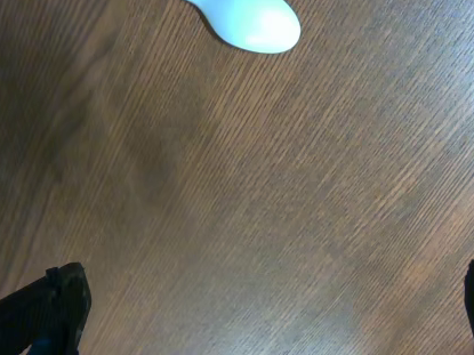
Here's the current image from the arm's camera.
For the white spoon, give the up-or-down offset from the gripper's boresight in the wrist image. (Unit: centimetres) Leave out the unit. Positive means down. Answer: -5.3
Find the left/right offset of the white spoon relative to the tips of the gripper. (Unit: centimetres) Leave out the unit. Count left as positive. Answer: +0.9
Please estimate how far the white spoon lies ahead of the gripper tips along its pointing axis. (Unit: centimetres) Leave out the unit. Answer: 12.9
